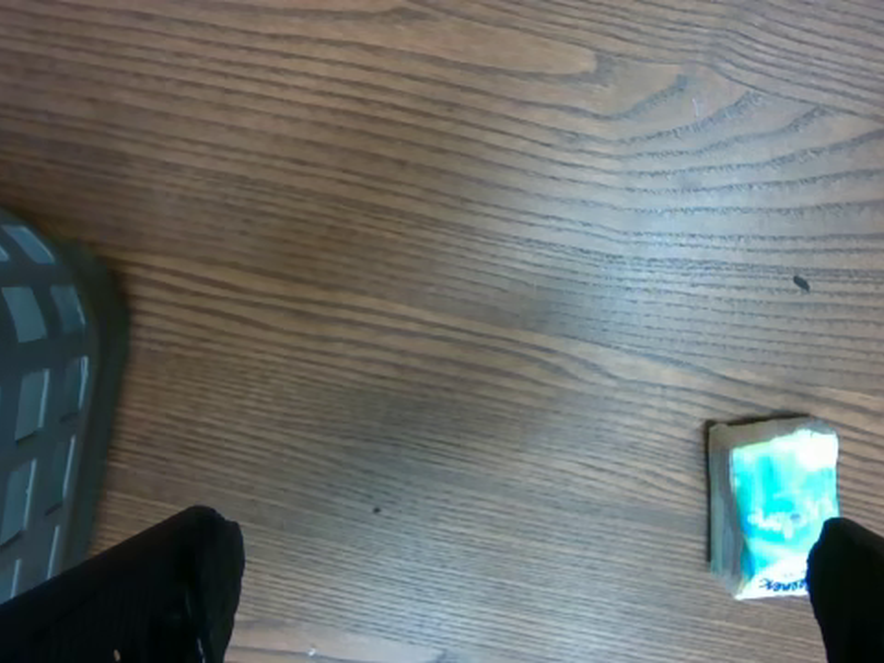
To bring the grey basket near <26, 304> over to the teal plastic packet, does the robot need to move it down or up in the image? Down
Is the teal plastic packet found to the left or right of the grey basket near <26, 304> in this wrist-cam image? Right
